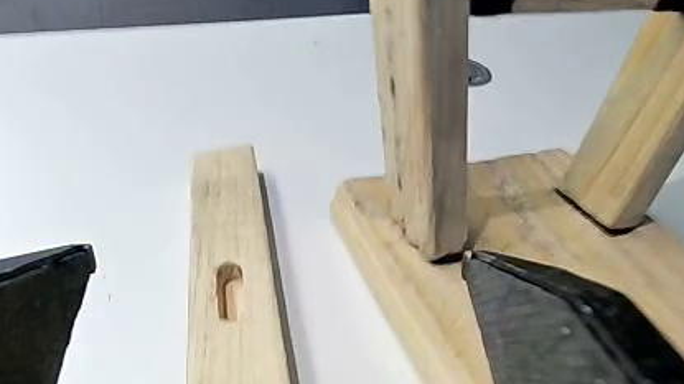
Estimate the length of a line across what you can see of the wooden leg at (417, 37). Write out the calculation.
Actual size ~ 2.9 cm
Endpoints: (376, 37), (465, 37)
Apparent size = 465 - 376 = 89 px
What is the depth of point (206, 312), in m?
0.184
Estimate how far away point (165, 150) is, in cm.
30.2
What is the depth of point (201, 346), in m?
0.173
